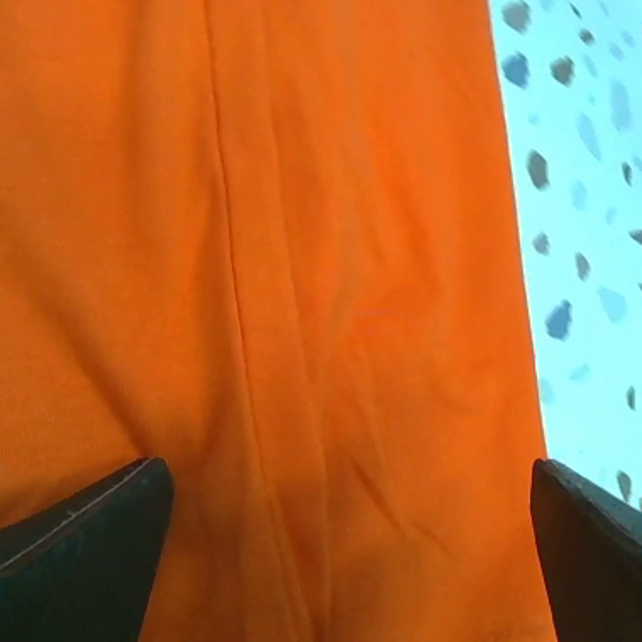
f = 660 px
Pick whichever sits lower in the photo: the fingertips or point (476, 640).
Point (476, 640) is lower in the photo.
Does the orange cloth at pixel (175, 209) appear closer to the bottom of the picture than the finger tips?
No.
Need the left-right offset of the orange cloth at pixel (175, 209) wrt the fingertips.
Approximately 4cm to the left.
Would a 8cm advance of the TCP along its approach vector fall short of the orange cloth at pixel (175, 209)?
no
